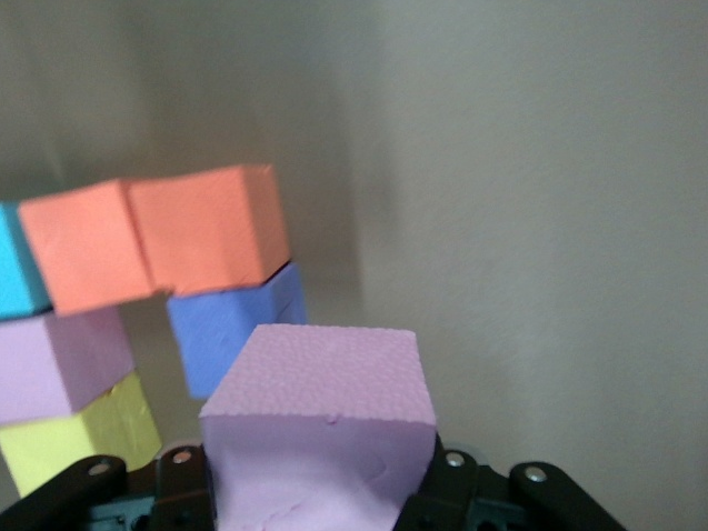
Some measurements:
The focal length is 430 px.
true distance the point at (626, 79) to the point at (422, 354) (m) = 0.20
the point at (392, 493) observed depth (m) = 0.11
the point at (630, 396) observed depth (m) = 0.27
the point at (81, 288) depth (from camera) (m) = 0.23
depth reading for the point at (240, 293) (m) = 0.22
